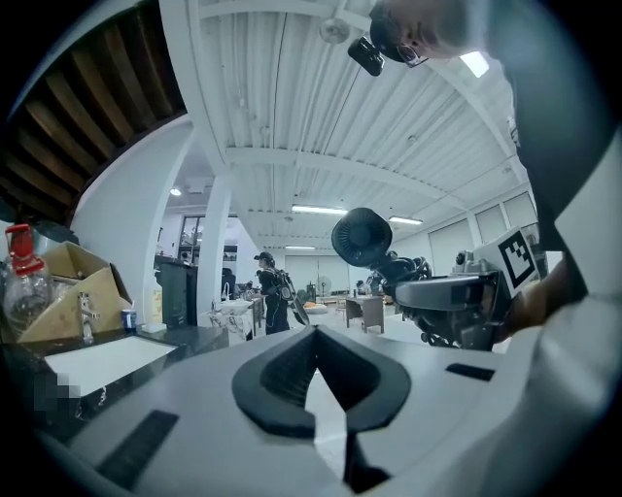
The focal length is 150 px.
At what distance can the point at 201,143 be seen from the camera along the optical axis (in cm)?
122.8

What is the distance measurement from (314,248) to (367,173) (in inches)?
122.31

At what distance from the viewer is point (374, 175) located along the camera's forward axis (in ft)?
7.053

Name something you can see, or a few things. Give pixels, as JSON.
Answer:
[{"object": "dryer", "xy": [362, 237]}]

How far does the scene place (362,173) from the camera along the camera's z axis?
2093 mm

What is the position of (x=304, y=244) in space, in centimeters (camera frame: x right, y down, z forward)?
(-25.2, -19.2, 479.5)

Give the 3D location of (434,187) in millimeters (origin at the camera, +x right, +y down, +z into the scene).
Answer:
(2712, -1381, 2543)

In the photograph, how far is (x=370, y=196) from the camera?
3.043 metres

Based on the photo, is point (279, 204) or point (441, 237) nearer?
point (279, 204)

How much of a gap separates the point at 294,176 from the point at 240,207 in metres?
1.436

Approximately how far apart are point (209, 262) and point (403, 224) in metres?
5.036

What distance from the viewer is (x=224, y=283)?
2583 mm

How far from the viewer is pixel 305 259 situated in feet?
15.997

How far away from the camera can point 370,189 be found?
2788 millimetres

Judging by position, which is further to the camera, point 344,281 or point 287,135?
point 344,281

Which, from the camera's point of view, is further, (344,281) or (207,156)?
(344,281)

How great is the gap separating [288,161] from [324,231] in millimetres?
3030

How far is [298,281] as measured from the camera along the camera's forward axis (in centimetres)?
470.7
